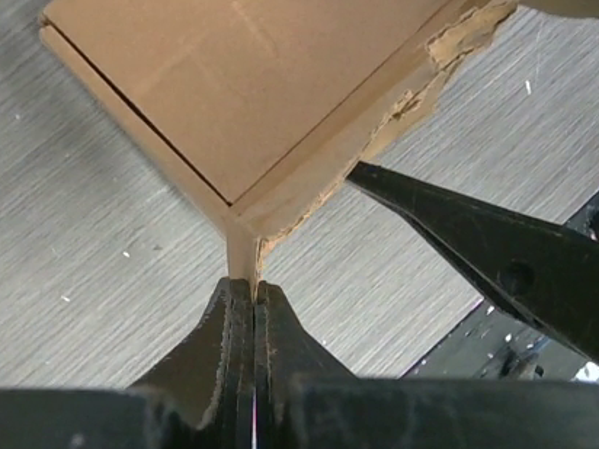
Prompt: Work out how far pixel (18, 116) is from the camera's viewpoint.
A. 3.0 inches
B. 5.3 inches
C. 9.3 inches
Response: C

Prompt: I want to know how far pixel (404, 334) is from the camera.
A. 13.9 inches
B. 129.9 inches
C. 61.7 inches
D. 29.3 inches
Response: A

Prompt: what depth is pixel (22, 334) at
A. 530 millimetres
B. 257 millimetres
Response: B

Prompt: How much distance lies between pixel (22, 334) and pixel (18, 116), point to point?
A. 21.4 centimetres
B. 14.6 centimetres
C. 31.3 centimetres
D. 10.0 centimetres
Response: D

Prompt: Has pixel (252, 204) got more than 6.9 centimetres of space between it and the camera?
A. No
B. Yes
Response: B

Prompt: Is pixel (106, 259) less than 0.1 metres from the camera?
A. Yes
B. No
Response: B

